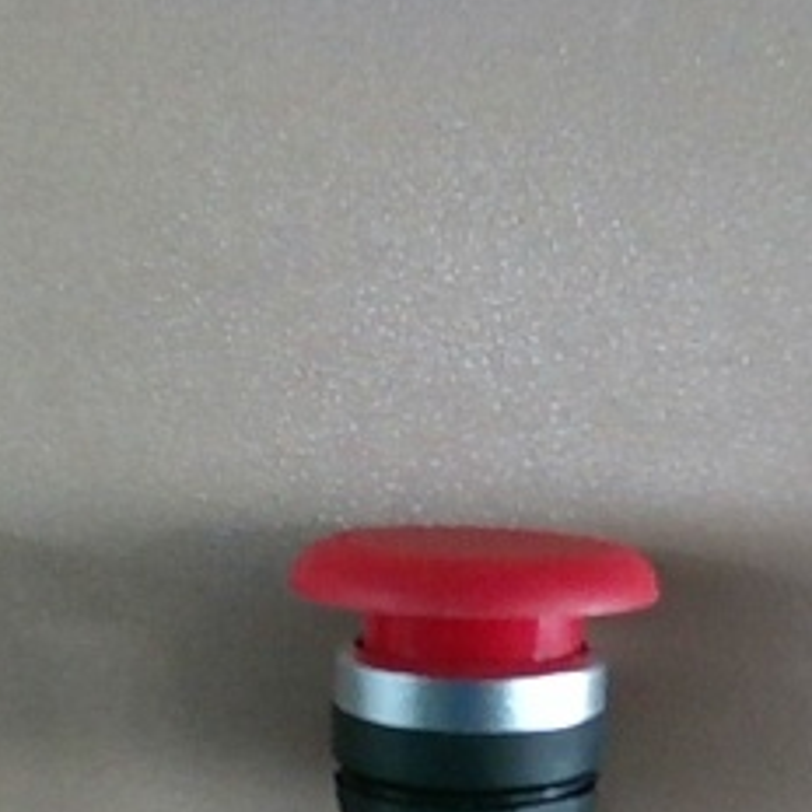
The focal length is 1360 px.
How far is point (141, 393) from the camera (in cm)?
16.3
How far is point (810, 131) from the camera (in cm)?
15.7
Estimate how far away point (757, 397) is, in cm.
16.0
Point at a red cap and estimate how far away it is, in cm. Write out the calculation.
Position in the image: (456, 600)
Opposite edges: (323, 602), (652, 602)
Span in the image = 652 - 323 = 329 px
Physical span ~ 3.5 cm
Depth = focal length * physical span / span in the image = 1360 * 3.5 / 329 = 14.5 cm
